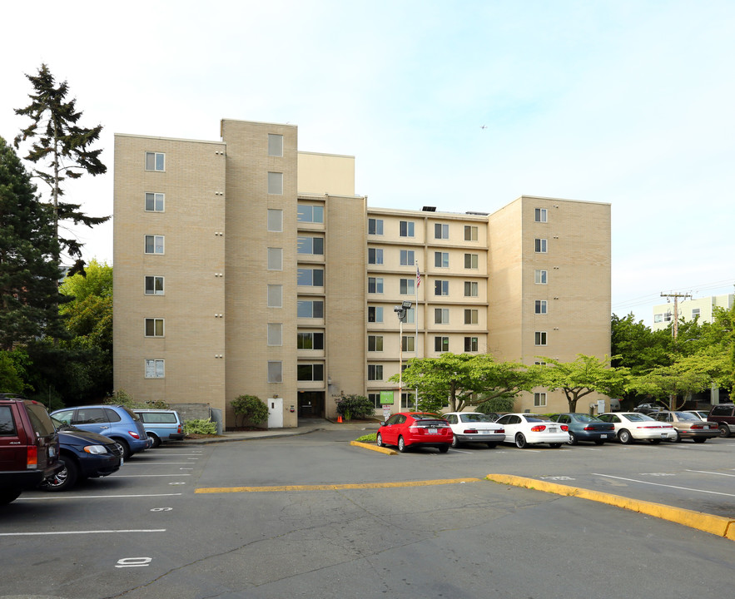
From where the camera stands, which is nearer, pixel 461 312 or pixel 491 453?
pixel 491 453

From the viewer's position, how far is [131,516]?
9.90 m

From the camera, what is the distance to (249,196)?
141ft

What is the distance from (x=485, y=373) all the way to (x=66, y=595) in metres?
28.4

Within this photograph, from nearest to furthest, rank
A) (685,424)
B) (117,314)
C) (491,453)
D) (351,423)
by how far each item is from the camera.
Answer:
(491,453) → (685,424) → (117,314) → (351,423)

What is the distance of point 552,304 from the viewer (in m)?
50.4

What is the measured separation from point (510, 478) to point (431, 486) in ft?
5.81

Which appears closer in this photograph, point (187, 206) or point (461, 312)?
point (187, 206)

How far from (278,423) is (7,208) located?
21.9 metres

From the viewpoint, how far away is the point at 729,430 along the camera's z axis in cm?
3491

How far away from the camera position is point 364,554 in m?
7.39

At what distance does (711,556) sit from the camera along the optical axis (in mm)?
7199

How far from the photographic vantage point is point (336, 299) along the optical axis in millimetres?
50688

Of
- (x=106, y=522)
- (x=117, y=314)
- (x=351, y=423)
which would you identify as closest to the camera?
(x=106, y=522)

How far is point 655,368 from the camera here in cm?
4481

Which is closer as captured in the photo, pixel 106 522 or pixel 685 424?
pixel 106 522

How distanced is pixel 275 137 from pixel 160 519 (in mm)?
37764

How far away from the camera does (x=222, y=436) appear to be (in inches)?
1389

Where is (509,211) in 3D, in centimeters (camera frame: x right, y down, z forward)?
(1236, -767, 5219)

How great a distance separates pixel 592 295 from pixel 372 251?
19512 millimetres

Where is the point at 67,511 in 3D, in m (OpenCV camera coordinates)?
(-5.15, 3.64, 10.27)

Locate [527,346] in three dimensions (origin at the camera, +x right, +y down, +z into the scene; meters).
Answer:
(13.09, 3.85, 48.94)

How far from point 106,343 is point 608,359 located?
34697 millimetres
